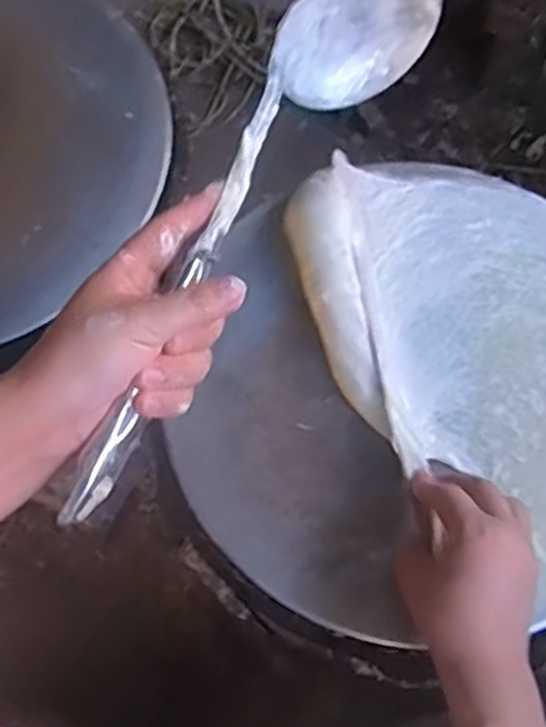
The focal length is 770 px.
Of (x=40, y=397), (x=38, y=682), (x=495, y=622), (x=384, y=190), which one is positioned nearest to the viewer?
(x=40, y=397)

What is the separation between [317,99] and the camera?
458 mm

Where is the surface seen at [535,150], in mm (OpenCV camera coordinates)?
(526, -423, 1588)

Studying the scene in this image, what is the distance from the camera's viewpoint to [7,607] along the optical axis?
4.265 ft

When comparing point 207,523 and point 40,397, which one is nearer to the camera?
point 40,397

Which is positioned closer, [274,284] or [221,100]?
[274,284]

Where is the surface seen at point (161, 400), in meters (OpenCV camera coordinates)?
(-0.052, 0.018, 0.359)

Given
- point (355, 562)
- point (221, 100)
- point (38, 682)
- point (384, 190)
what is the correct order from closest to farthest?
point (355, 562), point (384, 190), point (38, 682), point (221, 100)

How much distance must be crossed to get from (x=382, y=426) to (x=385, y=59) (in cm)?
22.6

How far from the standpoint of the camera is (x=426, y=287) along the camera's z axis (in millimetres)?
584

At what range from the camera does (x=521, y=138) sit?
5.217ft

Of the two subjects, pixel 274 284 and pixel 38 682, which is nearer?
pixel 274 284

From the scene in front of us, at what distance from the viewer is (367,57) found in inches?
17.86

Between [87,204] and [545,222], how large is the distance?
357 millimetres

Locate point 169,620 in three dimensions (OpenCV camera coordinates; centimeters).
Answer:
(-17.8, 44.3, 128.9)

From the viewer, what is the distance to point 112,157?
0.62 m

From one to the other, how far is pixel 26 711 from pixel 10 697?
0.141 ft

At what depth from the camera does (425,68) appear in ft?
5.21

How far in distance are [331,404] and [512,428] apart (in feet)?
0.42

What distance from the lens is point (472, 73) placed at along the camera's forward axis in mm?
1563

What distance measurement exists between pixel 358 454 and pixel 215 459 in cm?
10.0

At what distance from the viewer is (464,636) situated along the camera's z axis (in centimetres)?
40.7

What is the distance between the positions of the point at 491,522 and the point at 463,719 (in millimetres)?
111
